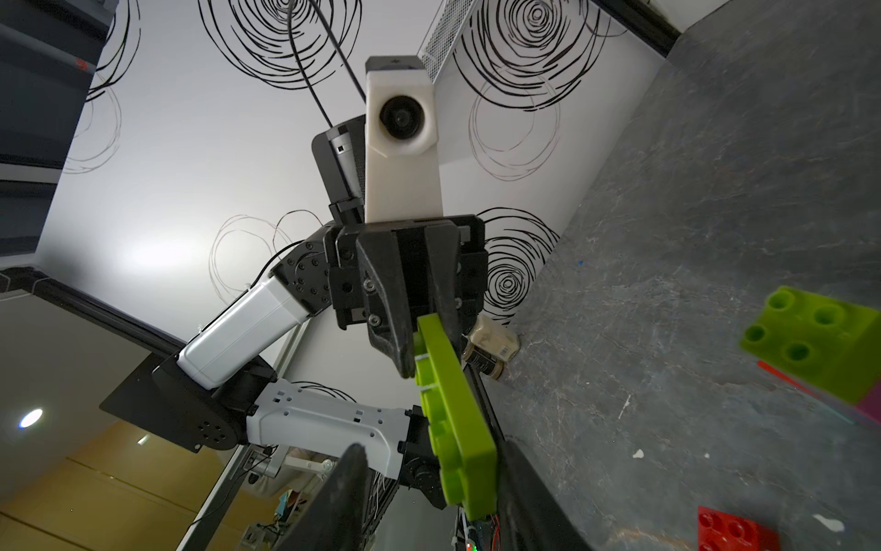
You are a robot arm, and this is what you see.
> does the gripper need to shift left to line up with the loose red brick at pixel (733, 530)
no
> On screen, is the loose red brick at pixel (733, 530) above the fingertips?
no
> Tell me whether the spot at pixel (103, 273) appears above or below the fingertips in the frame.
above
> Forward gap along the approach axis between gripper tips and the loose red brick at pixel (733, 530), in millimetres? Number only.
41
